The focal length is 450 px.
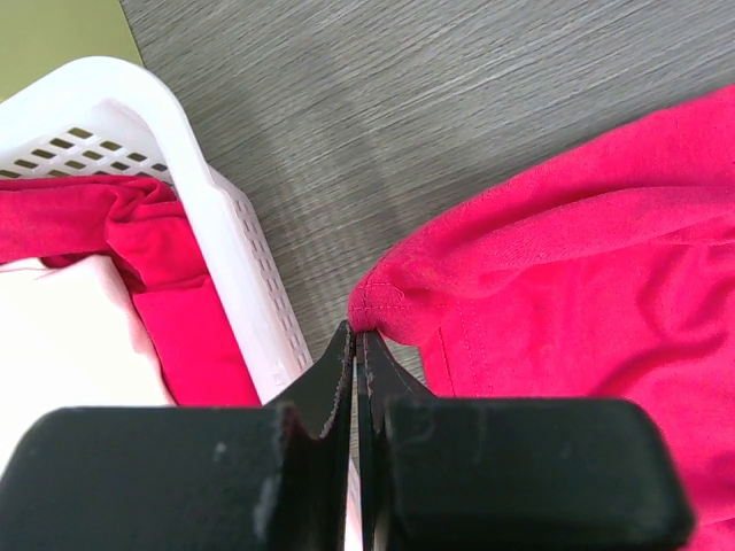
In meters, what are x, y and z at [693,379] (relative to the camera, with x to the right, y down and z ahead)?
(0.152, 0.047, 0.209)

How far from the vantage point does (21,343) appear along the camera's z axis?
0.710 ft

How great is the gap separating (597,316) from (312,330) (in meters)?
0.150

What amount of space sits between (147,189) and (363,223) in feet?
0.356

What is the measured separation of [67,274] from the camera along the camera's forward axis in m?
0.218

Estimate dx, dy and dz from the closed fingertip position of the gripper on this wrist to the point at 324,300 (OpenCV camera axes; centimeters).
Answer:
(-2.2, -0.6, 10.6)

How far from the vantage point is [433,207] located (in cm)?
23.5

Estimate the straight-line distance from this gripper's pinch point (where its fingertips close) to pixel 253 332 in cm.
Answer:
3.5

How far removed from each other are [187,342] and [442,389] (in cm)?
13.2

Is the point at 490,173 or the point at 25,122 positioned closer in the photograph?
the point at 25,122

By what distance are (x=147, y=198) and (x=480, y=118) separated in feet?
0.547

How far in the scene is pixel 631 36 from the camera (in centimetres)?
20.4

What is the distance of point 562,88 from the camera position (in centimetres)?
21.4

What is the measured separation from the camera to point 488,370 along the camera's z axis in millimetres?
230

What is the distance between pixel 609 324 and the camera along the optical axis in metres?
0.217

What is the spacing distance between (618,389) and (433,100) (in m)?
0.169

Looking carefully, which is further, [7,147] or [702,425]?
[702,425]

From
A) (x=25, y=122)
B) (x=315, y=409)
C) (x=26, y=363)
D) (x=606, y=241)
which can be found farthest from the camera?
(x=26, y=363)

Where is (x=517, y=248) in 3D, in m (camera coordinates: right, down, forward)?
(0.063, -0.013, 0.191)

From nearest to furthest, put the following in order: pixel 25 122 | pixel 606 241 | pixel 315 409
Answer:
pixel 315 409 → pixel 25 122 → pixel 606 241

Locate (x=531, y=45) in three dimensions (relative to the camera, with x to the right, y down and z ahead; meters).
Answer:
(0.078, -0.112, 0.215)

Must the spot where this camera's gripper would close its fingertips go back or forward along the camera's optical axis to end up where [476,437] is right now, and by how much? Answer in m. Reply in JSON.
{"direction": "back", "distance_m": 0.116}

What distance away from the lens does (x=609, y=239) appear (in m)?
0.194

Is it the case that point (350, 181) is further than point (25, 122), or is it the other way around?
point (350, 181)

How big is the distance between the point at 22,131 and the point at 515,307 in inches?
8.72

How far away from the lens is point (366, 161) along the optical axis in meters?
0.241

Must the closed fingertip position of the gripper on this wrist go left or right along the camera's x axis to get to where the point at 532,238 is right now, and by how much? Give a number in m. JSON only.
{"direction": "right", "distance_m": 0.073}
